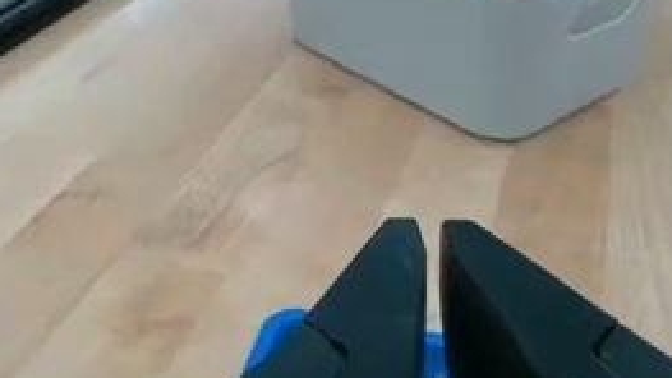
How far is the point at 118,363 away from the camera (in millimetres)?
296

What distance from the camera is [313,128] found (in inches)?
16.81

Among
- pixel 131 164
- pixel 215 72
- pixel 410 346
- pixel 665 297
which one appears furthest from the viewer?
pixel 215 72

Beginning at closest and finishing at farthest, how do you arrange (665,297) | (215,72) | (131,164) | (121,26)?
(665,297) < (131,164) < (215,72) < (121,26)

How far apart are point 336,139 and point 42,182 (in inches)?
5.56

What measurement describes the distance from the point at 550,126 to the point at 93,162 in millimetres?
230

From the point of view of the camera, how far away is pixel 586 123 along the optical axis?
1.416 feet

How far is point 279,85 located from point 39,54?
15.1 centimetres

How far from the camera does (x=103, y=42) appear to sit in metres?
0.508

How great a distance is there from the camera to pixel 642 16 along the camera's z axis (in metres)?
0.432

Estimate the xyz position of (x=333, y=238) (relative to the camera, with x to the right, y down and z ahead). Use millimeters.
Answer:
(-1, 20, 354)

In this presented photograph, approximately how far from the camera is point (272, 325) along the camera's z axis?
22.6cm

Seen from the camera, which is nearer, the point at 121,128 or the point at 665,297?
the point at 665,297

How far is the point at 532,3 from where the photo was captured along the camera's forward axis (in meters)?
0.364

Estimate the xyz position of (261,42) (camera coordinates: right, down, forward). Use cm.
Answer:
(-4.6, -9.2, 51.1)

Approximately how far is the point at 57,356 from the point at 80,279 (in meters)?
0.040

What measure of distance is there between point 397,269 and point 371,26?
1.194ft

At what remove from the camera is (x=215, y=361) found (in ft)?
0.976

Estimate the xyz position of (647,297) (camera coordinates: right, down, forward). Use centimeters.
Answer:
(12.2, 4.2, 32.6)

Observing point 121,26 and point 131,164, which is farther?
point 121,26

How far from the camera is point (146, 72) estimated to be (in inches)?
18.75

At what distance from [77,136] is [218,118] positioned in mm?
71

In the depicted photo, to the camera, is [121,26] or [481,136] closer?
[481,136]
